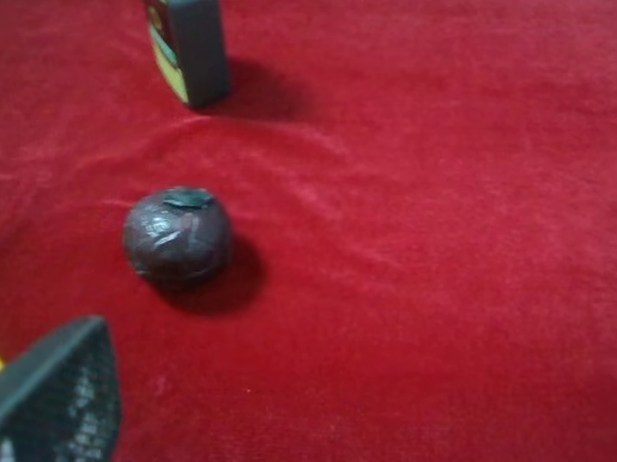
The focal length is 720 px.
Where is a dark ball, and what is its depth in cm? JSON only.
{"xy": [179, 235], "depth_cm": 38.5}
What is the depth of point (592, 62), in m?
0.564
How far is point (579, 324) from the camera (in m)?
0.412
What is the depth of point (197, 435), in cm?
36.5
